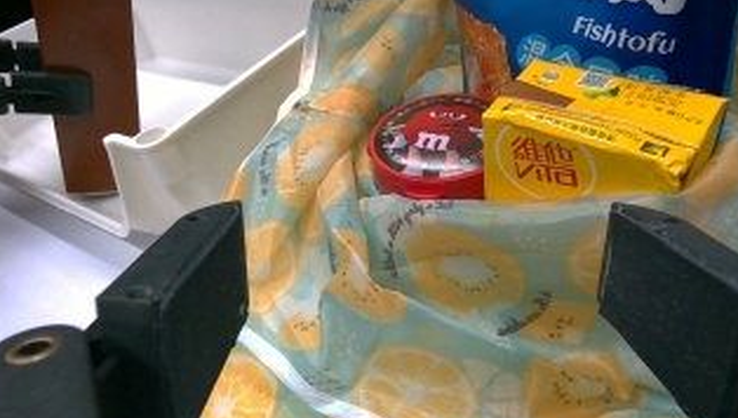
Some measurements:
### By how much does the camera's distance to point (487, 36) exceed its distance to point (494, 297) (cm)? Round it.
3cm

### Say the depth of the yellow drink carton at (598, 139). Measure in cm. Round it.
15cm

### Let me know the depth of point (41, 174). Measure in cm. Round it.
40cm

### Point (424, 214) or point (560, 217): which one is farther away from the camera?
point (424, 214)

